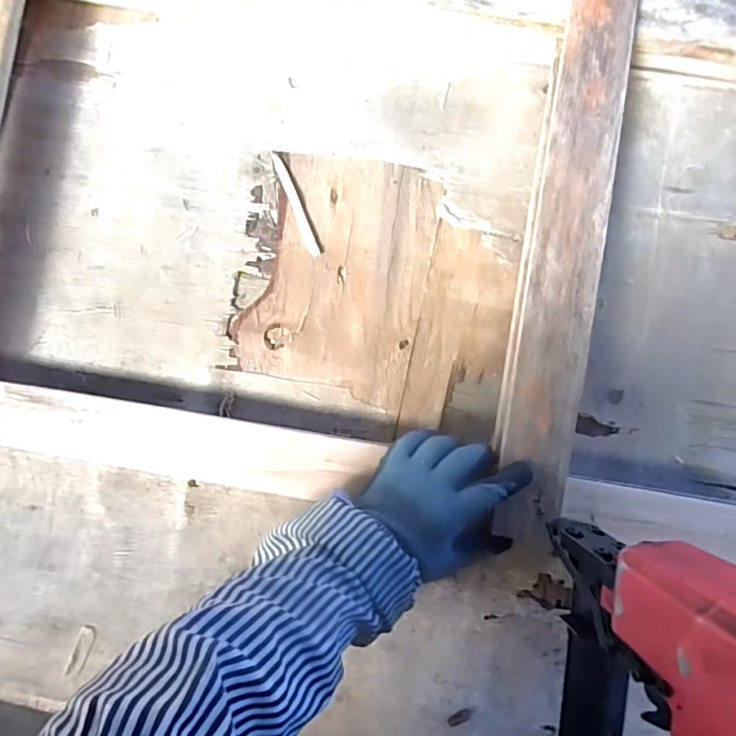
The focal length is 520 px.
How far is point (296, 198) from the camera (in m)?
0.54
